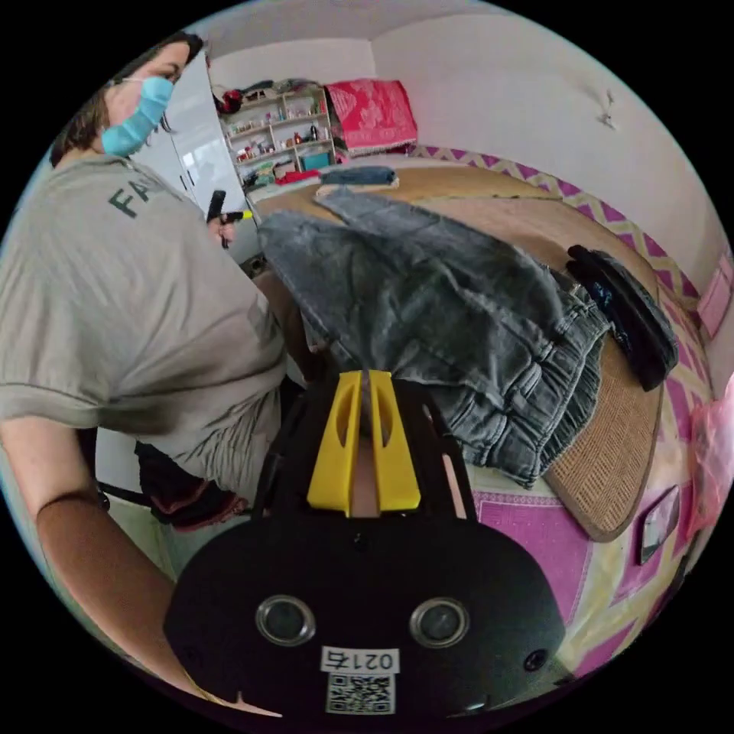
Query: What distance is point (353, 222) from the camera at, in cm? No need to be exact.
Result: Around 53 cm.
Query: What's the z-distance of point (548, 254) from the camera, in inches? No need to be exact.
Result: Around 17 in.
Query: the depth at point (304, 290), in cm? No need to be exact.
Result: Around 37 cm.
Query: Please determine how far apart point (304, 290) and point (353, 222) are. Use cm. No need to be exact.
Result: Around 33 cm.
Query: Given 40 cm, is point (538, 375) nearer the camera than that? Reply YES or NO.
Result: YES.
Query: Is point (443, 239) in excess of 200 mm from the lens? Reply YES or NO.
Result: YES.
